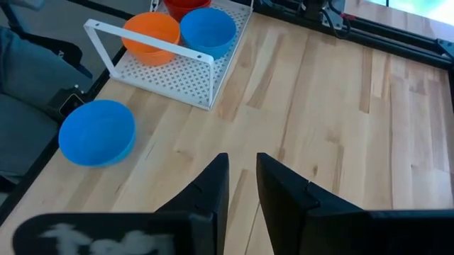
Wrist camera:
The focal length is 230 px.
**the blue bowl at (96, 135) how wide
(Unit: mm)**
About 118mm, judging by the image.

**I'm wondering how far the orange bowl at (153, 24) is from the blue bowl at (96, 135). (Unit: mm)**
Somewhere around 265mm.

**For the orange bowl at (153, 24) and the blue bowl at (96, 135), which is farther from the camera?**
The orange bowl, by depth.

